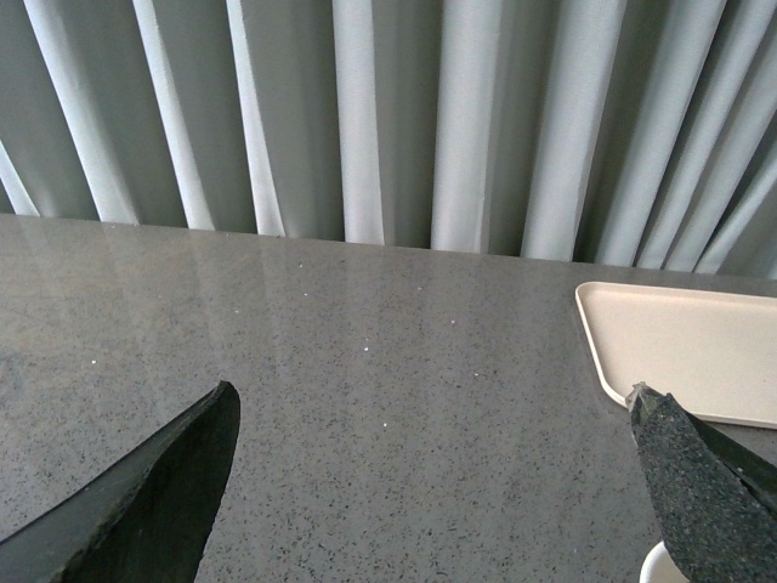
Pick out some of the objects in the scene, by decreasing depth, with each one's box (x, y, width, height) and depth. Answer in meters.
1. light gray curtain: [0, 0, 777, 278]; 0.597 m
2. beige plastic tray: [575, 282, 202, 147]; 0.503 m

